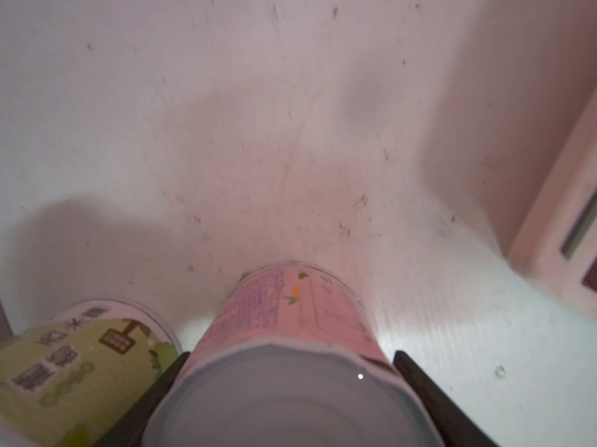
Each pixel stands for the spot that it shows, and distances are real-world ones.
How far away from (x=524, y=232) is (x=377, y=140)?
0.059 meters

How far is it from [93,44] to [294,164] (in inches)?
3.98

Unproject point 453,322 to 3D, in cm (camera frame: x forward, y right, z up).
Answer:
(11.9, 7.2, -4.3)

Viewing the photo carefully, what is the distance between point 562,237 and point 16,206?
213mm

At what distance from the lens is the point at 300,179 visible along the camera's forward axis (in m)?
0.112

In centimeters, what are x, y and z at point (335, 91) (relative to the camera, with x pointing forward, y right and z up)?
(10.8, 1.5, 5.3)

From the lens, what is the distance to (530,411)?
124 millimetres

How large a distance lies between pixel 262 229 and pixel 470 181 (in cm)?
9.3

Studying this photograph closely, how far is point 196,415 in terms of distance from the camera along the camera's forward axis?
0.188 feet

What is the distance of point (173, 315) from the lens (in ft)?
0.394

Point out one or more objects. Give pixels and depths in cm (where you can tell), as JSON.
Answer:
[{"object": "green-labelled can", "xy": [72, 348], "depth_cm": 8.5}, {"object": "upright pink-labelled can", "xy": [285, 309]}]

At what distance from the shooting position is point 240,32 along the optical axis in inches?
4.15

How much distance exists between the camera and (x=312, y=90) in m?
0.108

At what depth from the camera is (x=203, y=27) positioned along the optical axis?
105 mm

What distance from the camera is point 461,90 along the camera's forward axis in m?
0.106
